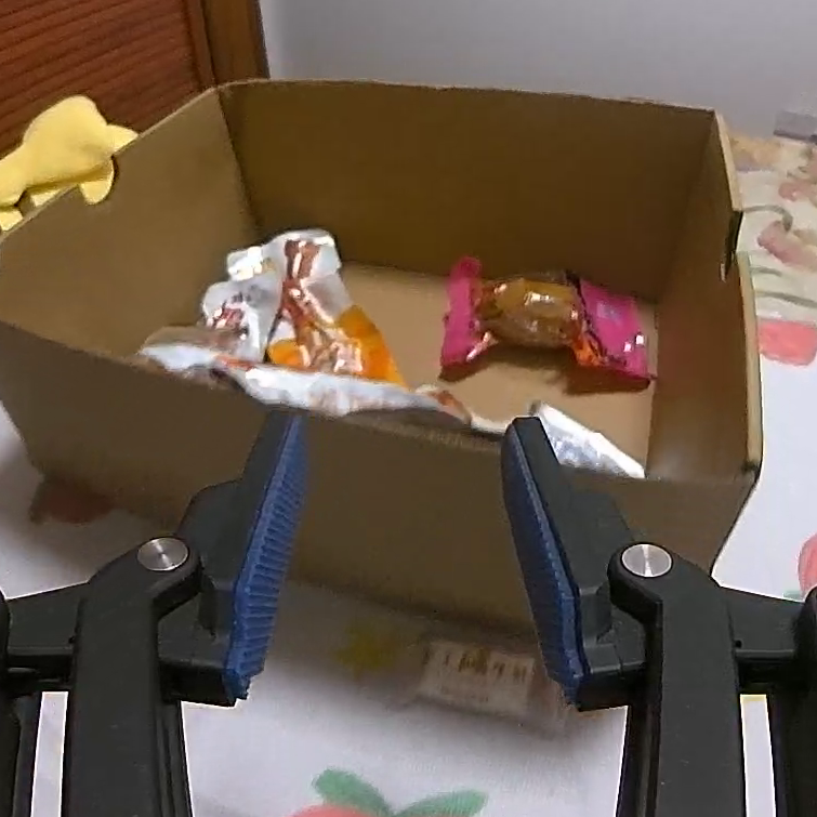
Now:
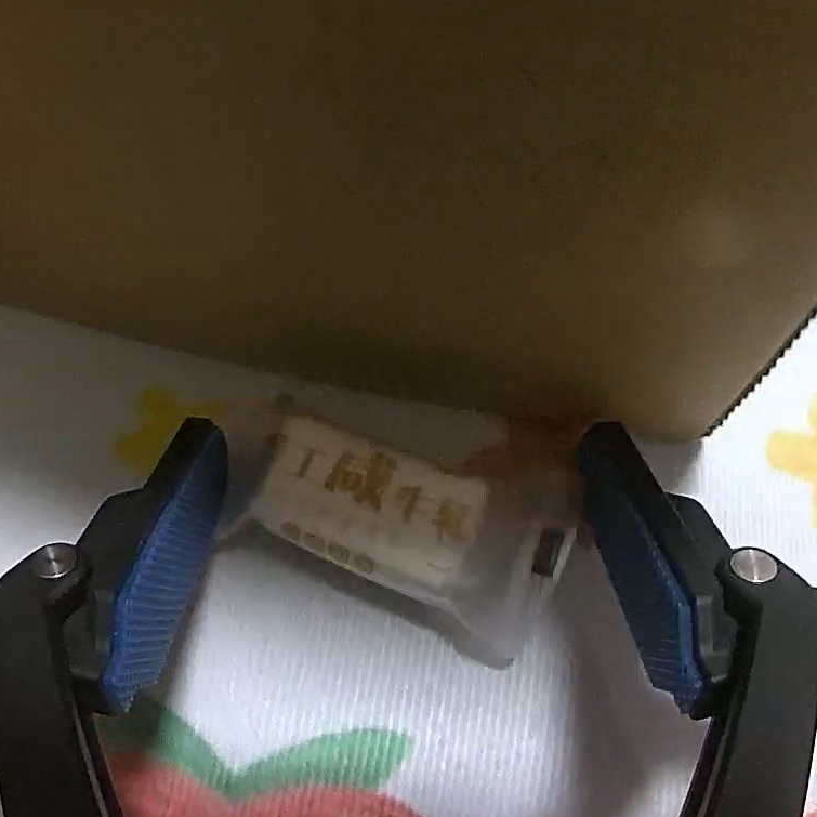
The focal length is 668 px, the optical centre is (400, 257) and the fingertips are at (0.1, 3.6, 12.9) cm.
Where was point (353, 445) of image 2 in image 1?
[469, 648]
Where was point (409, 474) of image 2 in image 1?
[497, 656]
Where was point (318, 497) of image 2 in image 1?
[455, 674]
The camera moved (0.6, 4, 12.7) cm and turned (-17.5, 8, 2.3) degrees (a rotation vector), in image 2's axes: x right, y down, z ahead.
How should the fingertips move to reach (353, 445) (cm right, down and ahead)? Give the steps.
In image 1: (469, 648)
Lens distortion: too large to triangulate
Estimated depth ≈ 11.4 cm
Right of the camera = (x - centre x) * depth / focal length = (353 - 400) * 11.4 / 668 = -0.8 cm
Down from the camera = (y - centre y) * depth / focal length = (445 - 257) * 11.4 / 668 = 3.2 cm
From the fingertips = (right, down, depth) - fingertips = (-0.8, 3.2, 11.4) - (0.1, 3.6, 12.9) = (-0.9, -0.4, -1.5) cm
Would the fingertips close on that exact spot? yes
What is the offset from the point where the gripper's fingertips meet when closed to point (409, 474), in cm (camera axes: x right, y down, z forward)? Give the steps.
In image 1: (497, 656)
Lens distortion: too large to triangulate
Estimated depth ≈ 11.0 cm
Right of the camera = (x - centre x) * depth / focal length = (409 - 400) * 11.0 / 668 = 0.1 cm
Down from the camera = (y - centre y) * depth / focal length = (474 - 257) * 11.0 / 668 = 3.6 cm
From the fingertips = (right, down, depth) - fingertips = (0.1, 3.6, 11.0) - (0.1, 3.6, 12.9) = (0.0, 0.0, -1.9) cm
Would the fingertips close on that exact spot? yes
